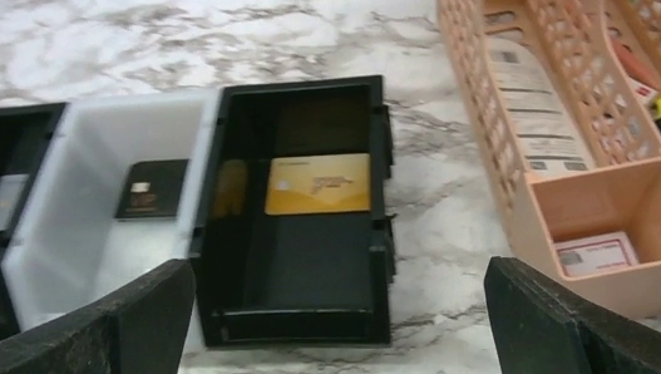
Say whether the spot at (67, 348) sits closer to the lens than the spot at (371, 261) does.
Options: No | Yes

Yes

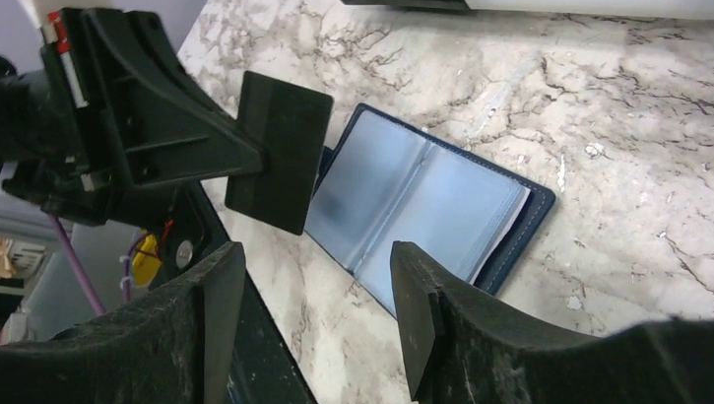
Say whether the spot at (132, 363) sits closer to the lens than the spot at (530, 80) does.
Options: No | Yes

Yes

